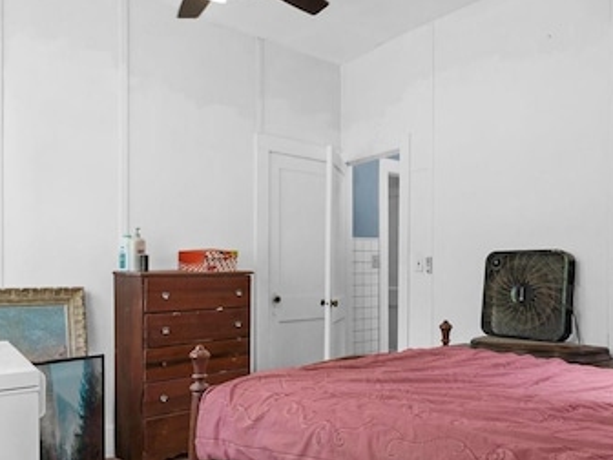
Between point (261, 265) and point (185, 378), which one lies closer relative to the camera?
point (185, 378)

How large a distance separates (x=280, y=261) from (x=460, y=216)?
1544mm

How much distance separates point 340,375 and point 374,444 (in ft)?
2.32

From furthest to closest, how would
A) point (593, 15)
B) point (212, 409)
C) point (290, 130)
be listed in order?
point (290, 130), point (593, 15), point (212, 409)

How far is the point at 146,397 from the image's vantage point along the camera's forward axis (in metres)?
3.42

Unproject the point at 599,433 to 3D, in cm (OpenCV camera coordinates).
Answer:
(76, 53, 133)

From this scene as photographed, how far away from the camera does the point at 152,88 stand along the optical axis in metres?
4.06

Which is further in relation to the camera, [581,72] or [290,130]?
[290,130]

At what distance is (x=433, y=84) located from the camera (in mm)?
4195

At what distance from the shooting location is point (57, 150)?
11.9 ft

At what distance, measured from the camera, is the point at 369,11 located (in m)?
4.09

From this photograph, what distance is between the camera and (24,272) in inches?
137

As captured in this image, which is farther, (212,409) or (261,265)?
(261,265)

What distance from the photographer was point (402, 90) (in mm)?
4465

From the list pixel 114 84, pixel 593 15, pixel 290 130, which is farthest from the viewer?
pixel 290 130

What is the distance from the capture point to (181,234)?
163 inches

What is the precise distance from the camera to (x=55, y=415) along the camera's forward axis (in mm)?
3238

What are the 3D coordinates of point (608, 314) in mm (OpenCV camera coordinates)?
(1753, 493, 3028)

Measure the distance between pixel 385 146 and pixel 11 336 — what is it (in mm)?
3027

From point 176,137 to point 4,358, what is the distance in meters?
2.34

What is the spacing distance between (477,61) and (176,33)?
2190 mm

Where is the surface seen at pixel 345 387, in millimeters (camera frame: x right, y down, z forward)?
(136, 535, 1812)

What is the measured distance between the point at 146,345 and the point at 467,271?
222 cm
